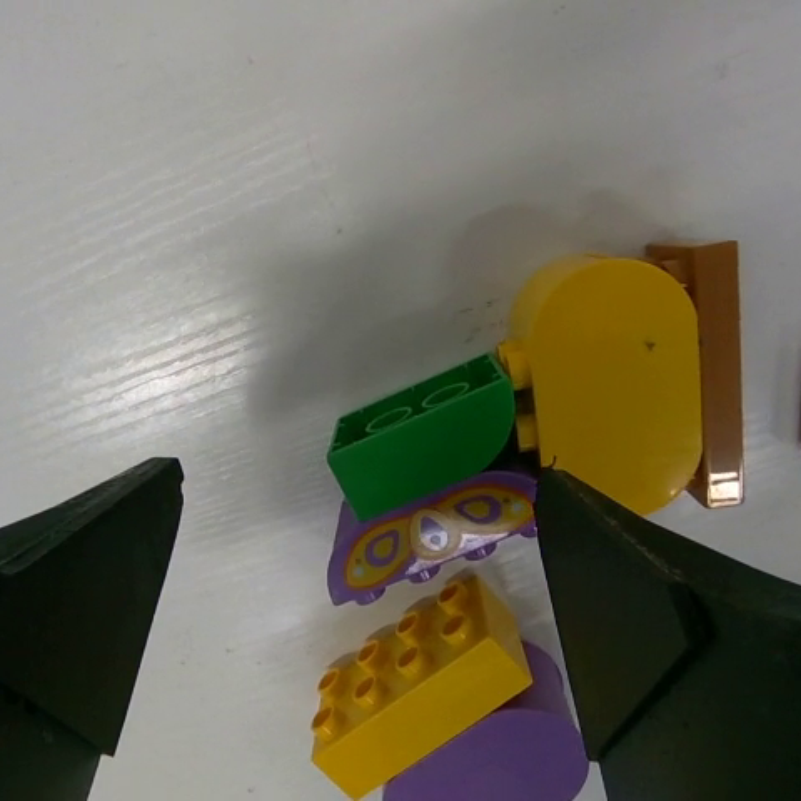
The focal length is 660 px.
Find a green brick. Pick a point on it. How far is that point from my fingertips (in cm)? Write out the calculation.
Where the fingertips would meet: at (353, 480), depth ~ 14.9 cm
Green brick: at (426, 438), depth ~ 15.6 cm
Forward = object depth - fingertip depth = 15.6 - 14.9 = 0.7 cm
Right of the fingertips ~ 1.7 cm
Down from the fingertips ~ -0.9 cm
Distance = sqrt(forward**2 + right**2 + down**2) = sqrt(0.7**2 + 1.7**2 + (-0.9)**2) = 2.0 cm
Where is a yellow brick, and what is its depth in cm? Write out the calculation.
Pixel: (449, 666)
Edge pixels: (312, 753), (513, 618)
Apparent size = sqrt((513 - 312)**2 + (753 - 618)**2) = 242 px
Real size ~ 6.8 cm
Depth = focal length * real size / apparent size = 660 * 6.8 / 242 = 18.5 cm
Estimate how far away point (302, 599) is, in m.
0.202
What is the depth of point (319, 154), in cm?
16.9
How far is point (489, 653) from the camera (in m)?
0.170
